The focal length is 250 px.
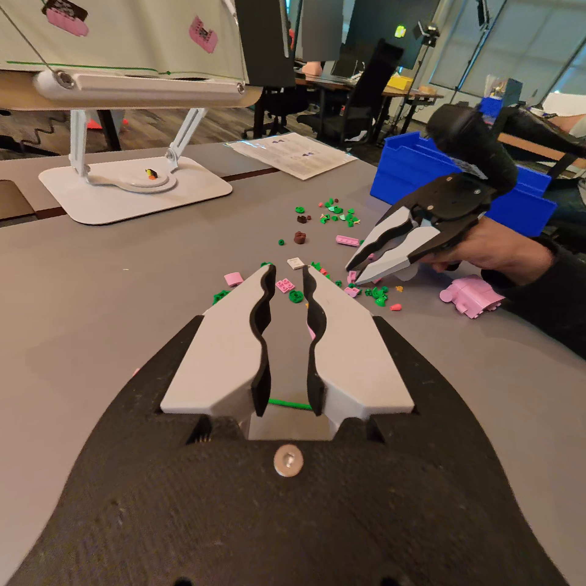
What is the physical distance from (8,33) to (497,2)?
25.219 feet

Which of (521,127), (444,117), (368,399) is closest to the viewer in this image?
(368,399)

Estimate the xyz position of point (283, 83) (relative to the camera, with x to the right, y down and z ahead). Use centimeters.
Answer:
(-1.5, -32.8, 38.5)

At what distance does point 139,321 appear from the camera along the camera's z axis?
0.218 m

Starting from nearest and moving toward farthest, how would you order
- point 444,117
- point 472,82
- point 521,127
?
point 444,117 < point 521,127 < point 472,82

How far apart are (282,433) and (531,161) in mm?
1800

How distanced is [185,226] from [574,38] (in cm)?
736.8

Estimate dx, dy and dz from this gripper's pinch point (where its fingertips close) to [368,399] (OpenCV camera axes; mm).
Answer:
(20, 43, -87)

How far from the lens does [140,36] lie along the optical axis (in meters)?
0.231

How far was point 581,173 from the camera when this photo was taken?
126.5 cm

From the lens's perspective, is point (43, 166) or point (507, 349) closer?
point (507, 349)

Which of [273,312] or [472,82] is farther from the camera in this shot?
[472,82]

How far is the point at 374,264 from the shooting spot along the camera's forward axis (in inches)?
11.21

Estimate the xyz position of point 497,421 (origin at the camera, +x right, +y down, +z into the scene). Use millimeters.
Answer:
(179, 112, 215)

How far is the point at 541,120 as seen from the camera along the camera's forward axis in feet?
3.823

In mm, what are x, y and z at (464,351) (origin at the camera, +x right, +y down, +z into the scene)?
(184, 63, 264)

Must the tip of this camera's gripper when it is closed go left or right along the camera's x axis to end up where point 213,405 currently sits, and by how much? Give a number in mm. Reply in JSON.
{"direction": "left", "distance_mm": 21}

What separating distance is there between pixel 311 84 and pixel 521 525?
8.303ft

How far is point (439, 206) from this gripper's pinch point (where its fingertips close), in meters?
0.211

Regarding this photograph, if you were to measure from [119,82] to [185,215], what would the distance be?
0.149 metres

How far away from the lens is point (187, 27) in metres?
0.260

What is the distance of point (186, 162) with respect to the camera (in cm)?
45.4

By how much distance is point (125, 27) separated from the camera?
0.222m

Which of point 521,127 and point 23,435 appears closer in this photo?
point 23,435

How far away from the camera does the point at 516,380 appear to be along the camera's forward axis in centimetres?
25.1

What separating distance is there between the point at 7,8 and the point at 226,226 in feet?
0.751

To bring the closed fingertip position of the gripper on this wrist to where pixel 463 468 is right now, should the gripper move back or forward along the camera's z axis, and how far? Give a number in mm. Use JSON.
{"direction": "back", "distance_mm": 100}
